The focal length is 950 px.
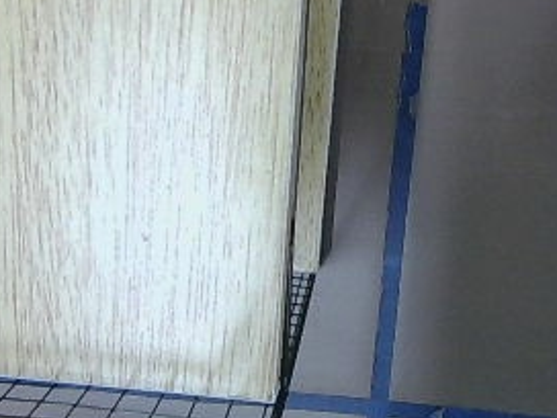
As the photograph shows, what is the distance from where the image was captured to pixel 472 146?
47.3 cm

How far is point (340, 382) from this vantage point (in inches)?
20.18

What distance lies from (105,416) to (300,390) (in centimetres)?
10.4

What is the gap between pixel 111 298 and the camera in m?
0.354

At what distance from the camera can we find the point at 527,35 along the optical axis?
1.497ft

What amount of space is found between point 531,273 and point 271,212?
18.3cm

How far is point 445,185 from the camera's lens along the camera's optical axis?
1.574ft

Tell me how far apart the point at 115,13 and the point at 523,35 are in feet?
0.736

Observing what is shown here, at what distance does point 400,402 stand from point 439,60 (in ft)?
0.607

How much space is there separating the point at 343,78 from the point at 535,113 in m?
0.098

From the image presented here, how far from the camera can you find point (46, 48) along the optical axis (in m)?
0.317

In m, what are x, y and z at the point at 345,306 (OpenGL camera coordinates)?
(0.035, -0.051, -0.502)

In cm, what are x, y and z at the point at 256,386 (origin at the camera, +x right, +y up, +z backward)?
(-0.8, -7.3, -39.5)

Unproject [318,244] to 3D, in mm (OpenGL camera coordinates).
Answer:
(20, -18, -472)

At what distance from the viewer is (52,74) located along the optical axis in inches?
12.59

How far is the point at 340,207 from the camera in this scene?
1.603 feet

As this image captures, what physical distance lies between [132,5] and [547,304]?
282 mm

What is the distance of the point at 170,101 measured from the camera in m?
0.333
